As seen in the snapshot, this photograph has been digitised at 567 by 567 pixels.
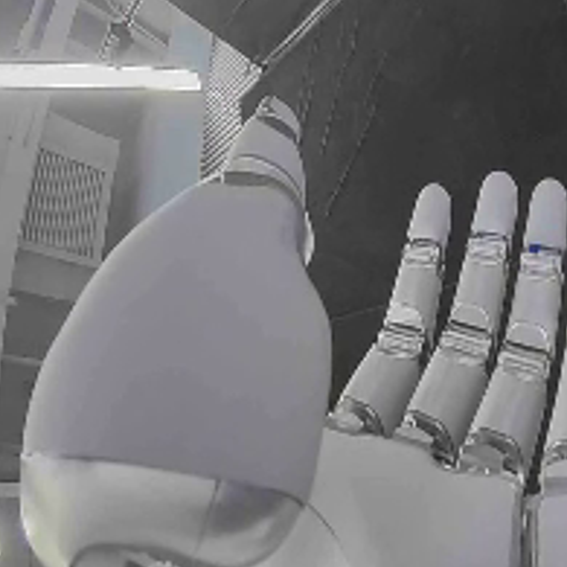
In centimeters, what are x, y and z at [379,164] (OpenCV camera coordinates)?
(23.0, -22.8, 91.0)

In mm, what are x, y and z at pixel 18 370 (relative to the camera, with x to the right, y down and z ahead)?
(-1252, 370, 1660)

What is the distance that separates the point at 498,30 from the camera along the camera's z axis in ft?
2.31

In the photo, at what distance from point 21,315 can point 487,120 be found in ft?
6.51

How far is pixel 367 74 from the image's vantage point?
94.8 centimetres

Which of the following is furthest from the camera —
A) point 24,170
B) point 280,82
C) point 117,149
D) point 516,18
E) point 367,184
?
point 117,149

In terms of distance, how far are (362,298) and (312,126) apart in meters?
0.42

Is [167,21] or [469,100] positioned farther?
[167,21]

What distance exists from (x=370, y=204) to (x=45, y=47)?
201.1cm

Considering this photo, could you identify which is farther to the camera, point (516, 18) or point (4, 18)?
point (4, 18)

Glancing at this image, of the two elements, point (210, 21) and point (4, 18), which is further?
point (4, 18)

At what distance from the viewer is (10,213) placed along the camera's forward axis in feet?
5.29

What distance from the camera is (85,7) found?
6.760 ft

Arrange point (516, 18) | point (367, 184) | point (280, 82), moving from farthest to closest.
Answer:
1. point (280, 82)
2. point (367, 184)
3. point (516, 18)

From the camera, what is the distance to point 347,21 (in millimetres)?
1007

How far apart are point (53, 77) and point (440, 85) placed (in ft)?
4.70

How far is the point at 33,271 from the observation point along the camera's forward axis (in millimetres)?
1730

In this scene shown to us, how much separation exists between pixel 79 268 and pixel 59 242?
0.15 metres

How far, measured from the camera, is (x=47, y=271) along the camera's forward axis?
69.72 inches

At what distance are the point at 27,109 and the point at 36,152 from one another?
206 millimetres

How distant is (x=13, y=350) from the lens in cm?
165.0

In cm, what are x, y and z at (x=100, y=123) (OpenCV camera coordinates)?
(-104.9, -69.4, 203.1)

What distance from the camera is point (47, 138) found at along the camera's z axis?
1.83 meters
